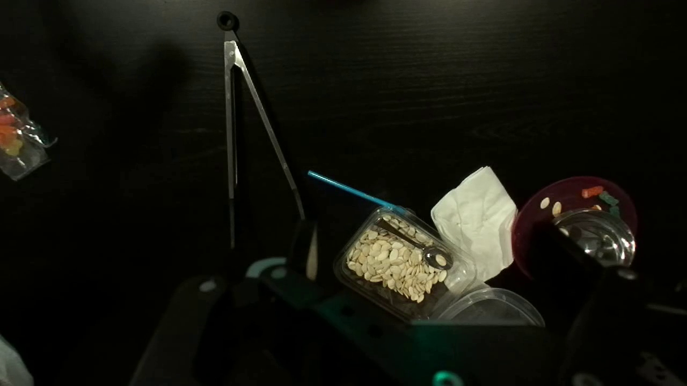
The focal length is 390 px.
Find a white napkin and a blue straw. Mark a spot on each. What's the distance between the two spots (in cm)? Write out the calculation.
White napkin: at (473, 213), depth ≈ 59.7 cm
Blue straw: at (313, 175), depth ≈ 58.8 cm
Gap in the image plane ≈ 24.8 cm
Depth gap = 59.7 - 58.8 = 0.9 cm
Straight-line distance = √(gap in the image plane² + depth gap²) = √(24.8² + 0.9²) = 24.8 cm
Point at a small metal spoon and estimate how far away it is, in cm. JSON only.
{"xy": [430, 251], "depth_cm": 60.3}
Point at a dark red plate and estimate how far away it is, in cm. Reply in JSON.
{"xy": [564, 191], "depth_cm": 58.5}
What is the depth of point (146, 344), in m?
0.697
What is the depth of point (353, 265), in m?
0.586
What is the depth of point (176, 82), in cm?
54.9
